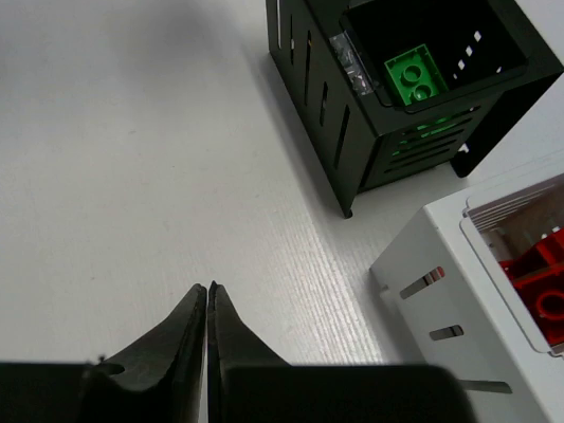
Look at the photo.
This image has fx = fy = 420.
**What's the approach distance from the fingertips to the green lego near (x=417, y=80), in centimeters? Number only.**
20.2

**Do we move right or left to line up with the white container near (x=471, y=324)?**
right

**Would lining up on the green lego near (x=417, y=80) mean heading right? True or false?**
true

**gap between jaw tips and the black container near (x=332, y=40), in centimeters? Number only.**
18.3

